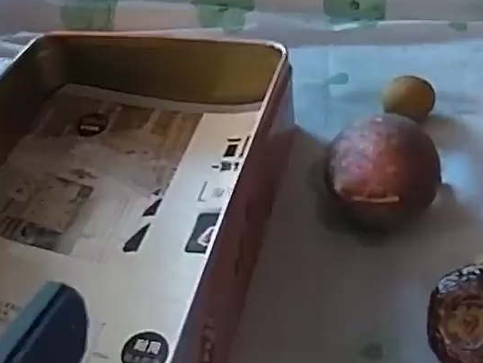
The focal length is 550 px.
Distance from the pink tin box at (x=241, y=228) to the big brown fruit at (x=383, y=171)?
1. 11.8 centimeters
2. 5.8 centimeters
2
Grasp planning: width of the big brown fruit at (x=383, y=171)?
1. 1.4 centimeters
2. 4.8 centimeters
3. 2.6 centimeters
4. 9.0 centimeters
2
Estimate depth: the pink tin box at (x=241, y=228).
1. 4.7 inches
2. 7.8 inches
2
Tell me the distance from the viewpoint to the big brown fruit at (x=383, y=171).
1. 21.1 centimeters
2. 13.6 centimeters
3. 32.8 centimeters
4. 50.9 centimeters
1
